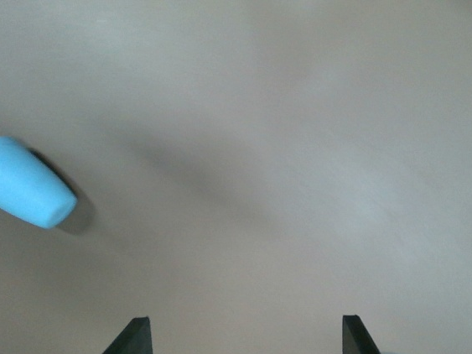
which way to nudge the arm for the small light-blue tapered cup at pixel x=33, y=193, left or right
Left, as far as I can tell.
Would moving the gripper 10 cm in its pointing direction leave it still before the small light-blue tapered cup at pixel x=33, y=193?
Yes
